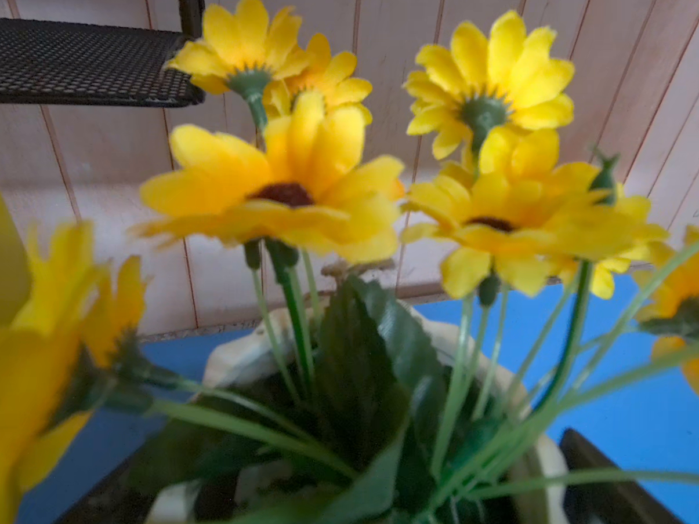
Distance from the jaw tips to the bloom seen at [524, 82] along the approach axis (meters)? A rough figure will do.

0.07 meters

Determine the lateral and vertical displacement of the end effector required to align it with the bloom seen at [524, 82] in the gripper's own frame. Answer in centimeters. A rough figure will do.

right by 5 centimeters, up by 7 centimeters

